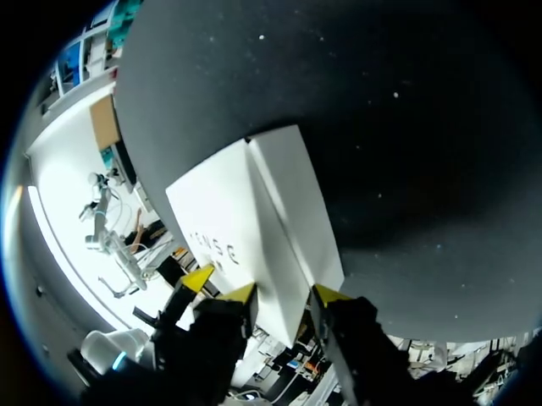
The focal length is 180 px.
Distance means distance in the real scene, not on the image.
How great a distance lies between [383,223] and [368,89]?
8.1 centimetres

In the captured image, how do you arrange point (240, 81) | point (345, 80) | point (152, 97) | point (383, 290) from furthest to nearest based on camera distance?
1. point (152, 97)
2. point (383, 290)
3. point (240, 81)
4. point (345, 80)

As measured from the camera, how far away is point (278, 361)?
301.7 cm

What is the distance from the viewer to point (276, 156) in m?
0.085

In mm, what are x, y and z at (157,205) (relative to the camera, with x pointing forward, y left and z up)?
(483, 417, 39)

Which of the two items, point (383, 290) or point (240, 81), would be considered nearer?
point (240, 81)

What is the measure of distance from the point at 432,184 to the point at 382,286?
0.339 feet

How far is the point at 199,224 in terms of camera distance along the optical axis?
15.2 centimetres

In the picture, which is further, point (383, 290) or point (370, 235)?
point (383, 290)

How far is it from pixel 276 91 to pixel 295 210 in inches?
2.90

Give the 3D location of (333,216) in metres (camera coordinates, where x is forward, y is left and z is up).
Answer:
(0.123, -0.036, 0.001)

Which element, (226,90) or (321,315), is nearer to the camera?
(321,315)

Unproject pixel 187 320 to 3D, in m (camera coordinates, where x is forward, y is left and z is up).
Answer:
(2.717, 1.906, -2.058)

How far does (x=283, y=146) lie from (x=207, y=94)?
0.321 ft

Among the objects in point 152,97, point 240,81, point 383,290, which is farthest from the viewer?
point 152,97

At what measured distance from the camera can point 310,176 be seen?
10.6 centimetres

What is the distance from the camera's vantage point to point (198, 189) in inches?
4.94

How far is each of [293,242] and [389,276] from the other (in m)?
0.092

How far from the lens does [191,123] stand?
149mm

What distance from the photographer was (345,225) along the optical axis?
0.121 m

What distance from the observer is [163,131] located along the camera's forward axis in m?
0.194

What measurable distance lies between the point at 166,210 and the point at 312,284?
0.484 m

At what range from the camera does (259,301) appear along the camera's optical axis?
12.3 cm
